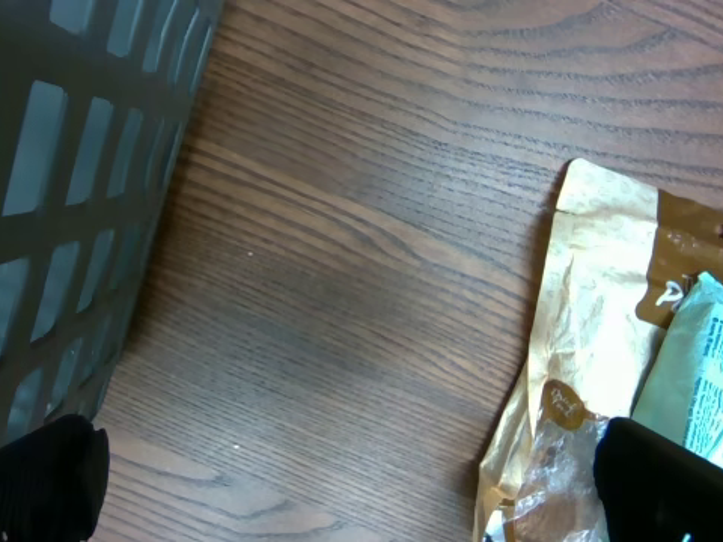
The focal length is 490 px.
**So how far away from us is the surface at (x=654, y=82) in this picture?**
22.7 centimeters.

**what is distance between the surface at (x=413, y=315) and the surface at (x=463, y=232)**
4.7 centimeters.

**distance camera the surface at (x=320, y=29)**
22.2 centimeters.

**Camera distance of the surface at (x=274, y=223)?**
23.8 centimeters.

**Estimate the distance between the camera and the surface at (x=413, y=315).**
24.6 centimeters.

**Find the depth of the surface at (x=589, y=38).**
22.4 centimeters.

